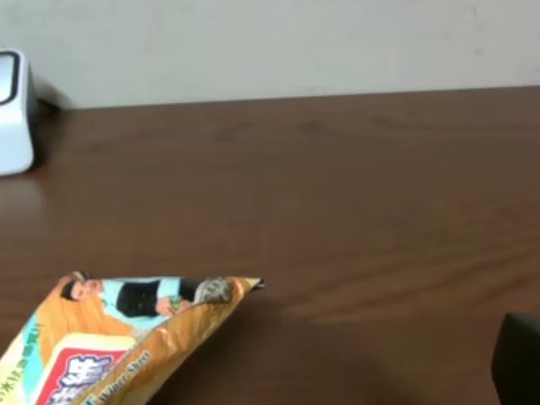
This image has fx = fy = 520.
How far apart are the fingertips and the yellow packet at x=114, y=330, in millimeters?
171mm.
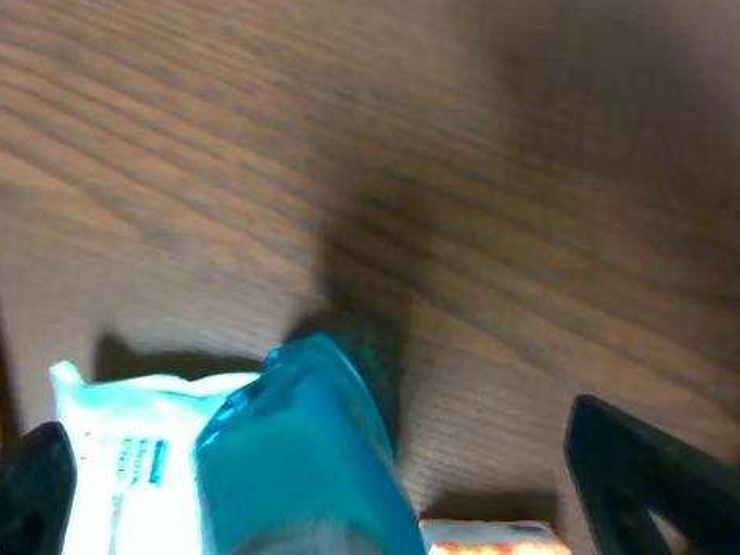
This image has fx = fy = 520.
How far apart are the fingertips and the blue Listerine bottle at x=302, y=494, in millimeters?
10mm.
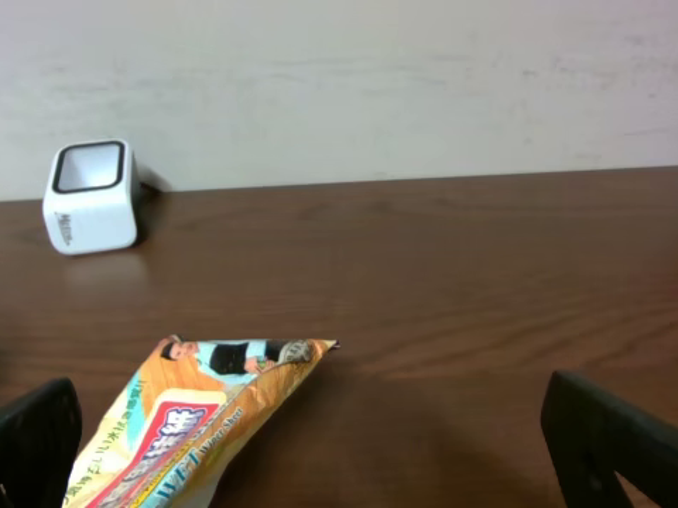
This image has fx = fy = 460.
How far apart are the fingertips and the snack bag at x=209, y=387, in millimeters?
170mm.
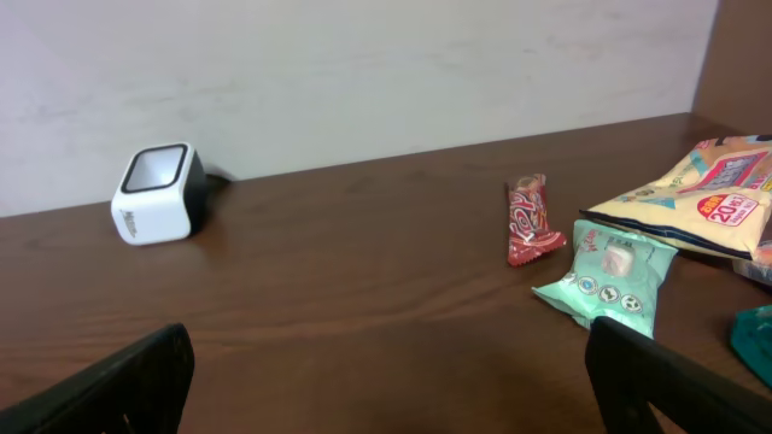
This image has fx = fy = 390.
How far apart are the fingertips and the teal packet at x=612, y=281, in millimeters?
264mm.
